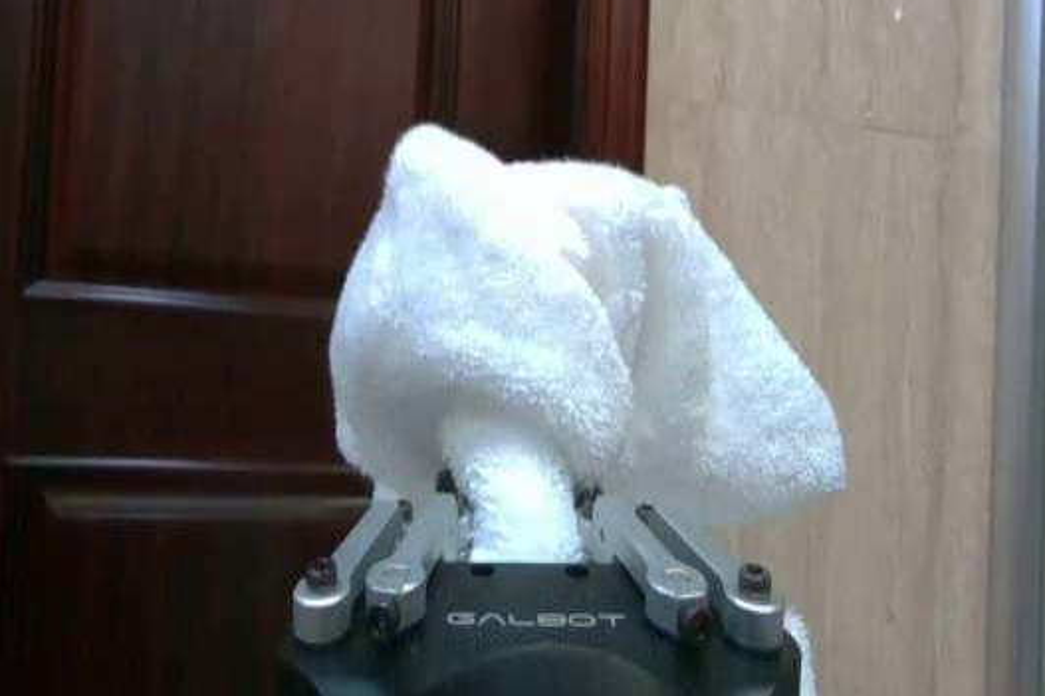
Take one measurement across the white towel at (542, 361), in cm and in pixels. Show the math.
Actual size ≈ 17.8 cm
Opposite edges: (338, 315), (838, 430)
Size in the image = √((838 - 338)² + (430 - 315)²) = 513 px
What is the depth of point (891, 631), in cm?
79.1
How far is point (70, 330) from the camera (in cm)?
70.4
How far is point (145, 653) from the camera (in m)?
0.72
